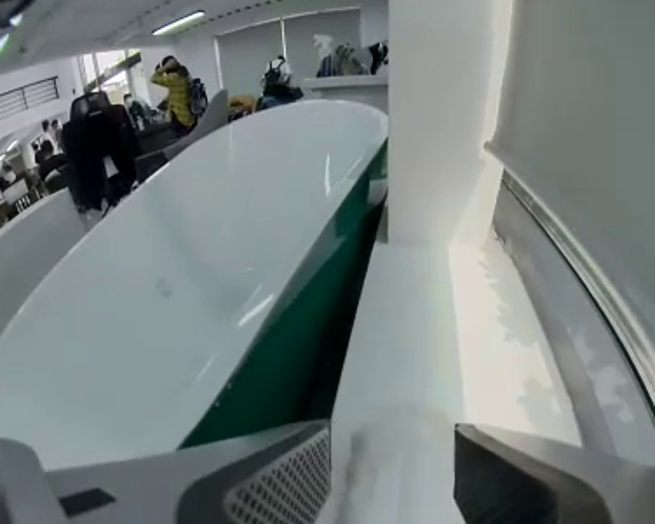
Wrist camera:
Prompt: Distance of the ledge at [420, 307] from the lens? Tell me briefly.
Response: Estimated at 33.8 centimetres.

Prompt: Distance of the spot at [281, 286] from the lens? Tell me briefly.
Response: Estimated at 26.1 centimetres.

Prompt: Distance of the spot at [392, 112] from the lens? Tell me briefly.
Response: Estimated at 38.7 centimetres.

